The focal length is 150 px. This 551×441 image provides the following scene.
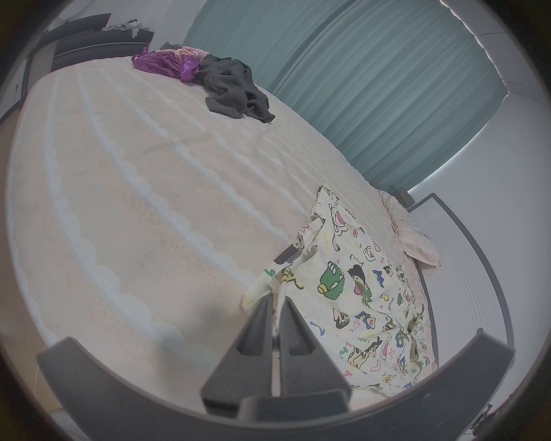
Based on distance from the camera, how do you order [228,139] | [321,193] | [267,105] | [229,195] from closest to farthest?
1. [229,195]
2. [228,139]
3. [321,193]
4. [267,105]

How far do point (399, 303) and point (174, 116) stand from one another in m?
0.64

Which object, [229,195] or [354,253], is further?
[354,253]

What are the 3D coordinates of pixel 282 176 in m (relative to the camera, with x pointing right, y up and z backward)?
(0.015, 0.082, -0.274)

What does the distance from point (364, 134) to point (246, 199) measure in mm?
1554

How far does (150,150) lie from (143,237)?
114mm

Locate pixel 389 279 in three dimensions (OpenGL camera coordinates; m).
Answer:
(0.297, -0.154, -0.313)

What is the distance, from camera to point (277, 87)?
3.759 ft

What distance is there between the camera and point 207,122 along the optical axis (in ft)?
0.79

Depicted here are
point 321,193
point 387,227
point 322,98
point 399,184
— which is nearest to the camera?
point 321,193

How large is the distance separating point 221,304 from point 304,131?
2.783 feet

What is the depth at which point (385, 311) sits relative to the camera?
0.23m

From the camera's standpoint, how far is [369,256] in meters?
0.31

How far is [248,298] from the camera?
0.12 meters

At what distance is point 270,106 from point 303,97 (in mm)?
844

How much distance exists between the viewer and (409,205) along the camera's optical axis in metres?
1.15

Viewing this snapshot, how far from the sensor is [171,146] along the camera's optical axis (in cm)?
16.0

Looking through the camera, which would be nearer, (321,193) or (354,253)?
(354,253)

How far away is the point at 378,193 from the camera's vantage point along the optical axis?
1.09m

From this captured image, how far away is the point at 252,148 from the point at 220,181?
0.13m

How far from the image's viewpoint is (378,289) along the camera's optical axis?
0.864 ft

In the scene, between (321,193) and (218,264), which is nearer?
(218,264)

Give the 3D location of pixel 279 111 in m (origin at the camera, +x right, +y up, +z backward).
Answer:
(0.027, 0.579, -0.685)
